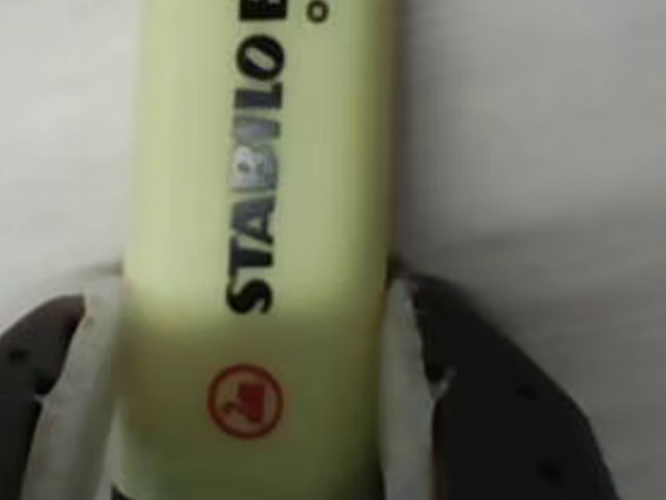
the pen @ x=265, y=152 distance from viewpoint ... 11.0cm
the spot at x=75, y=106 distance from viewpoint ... 11.9cm
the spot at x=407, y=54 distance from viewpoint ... 12.2cm
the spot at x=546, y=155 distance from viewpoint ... 12.6cm
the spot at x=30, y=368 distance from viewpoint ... 9.3cm
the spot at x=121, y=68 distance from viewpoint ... 12.0cm
